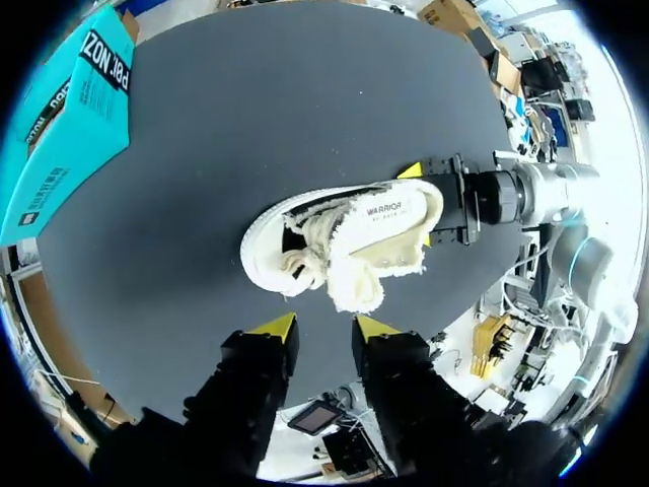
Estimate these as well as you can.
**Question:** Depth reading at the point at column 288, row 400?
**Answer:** 0.292 metres, roughly.

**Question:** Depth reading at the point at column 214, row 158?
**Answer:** 0.218 metres, roughly.

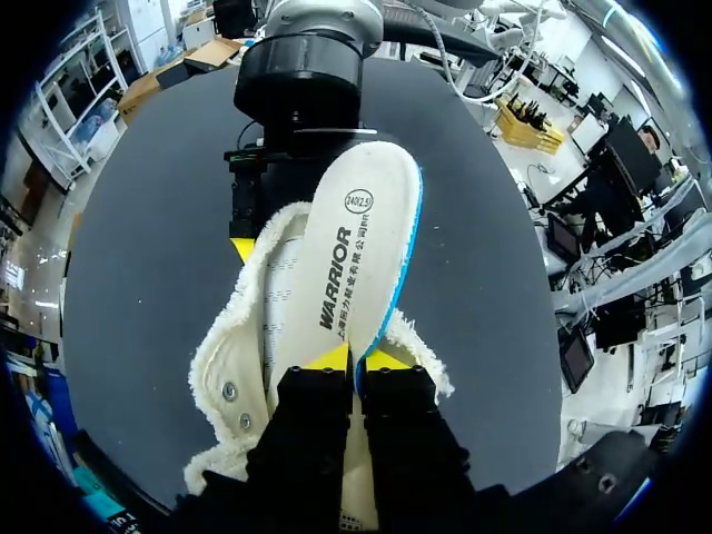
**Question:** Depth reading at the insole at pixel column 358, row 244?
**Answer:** 0.108 metres, roughly.

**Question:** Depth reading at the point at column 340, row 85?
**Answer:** 0.082 metres, roughly.

